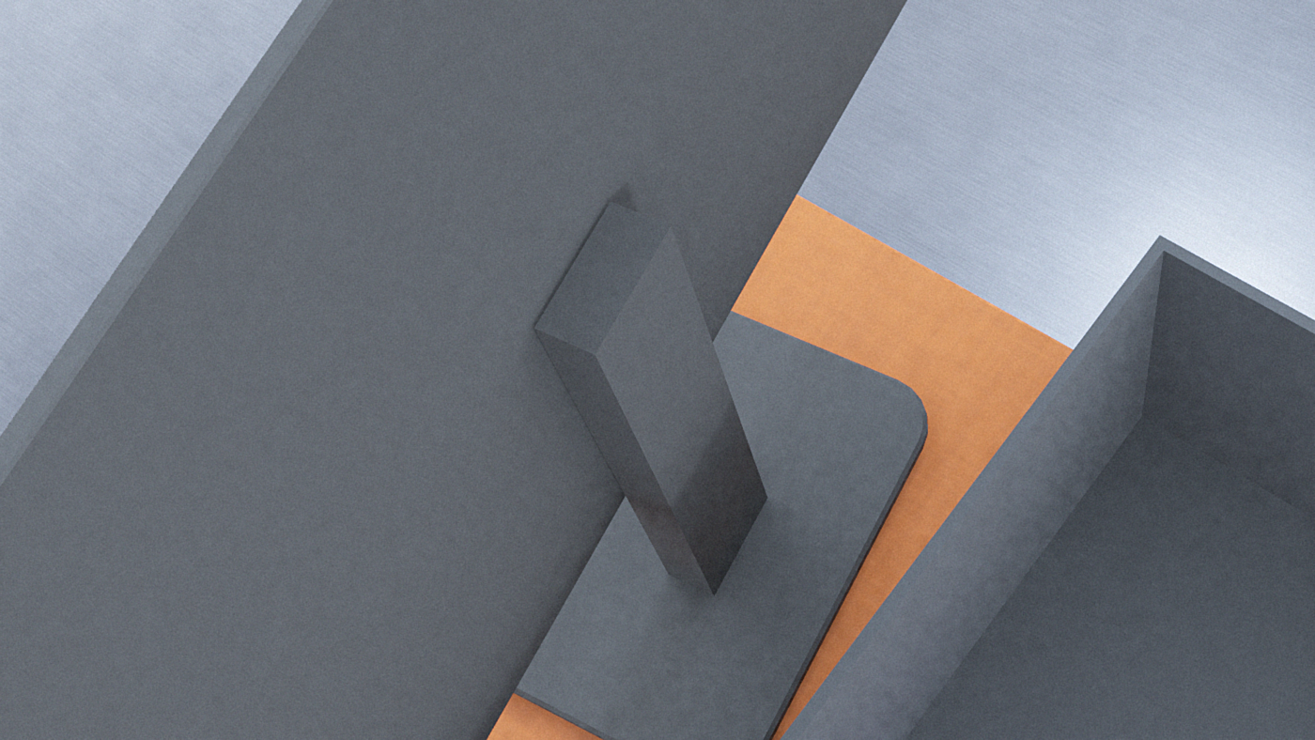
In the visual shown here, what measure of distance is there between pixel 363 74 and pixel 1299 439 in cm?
47.5

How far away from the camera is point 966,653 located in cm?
85.3

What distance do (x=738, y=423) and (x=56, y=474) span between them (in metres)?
0.408

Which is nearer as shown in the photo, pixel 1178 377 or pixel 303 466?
pixel 303 466

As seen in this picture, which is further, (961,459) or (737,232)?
(961,459)

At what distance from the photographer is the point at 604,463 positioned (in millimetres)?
765

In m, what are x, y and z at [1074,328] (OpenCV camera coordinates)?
(0.379, -0.038, 1.701)

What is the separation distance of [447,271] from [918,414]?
14.85 inches

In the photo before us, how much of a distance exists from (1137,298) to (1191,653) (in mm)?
186

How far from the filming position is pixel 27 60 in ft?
6.751

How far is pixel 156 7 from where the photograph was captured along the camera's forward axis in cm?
205.6

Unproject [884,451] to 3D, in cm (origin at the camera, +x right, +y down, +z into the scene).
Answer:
(10.9, 3.9, 89.8)

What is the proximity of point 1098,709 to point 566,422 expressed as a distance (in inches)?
11.56

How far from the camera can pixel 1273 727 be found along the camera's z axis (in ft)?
2.687

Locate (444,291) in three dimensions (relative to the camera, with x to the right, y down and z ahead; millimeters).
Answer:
(-67, -25, 586)

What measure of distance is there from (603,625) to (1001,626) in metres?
0.186

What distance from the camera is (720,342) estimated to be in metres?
0.938

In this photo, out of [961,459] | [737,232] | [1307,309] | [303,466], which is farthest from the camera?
[1307,309]

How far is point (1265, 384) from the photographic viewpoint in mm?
777

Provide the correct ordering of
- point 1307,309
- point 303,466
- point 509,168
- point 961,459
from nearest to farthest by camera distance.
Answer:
1. point 303,466
2. point 509,168
3. point 961,459
4. point 1307,309

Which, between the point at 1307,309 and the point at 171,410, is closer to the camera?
the point at 171,410

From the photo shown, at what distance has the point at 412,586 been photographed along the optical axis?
64.8 centimetres

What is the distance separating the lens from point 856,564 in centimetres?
87.8
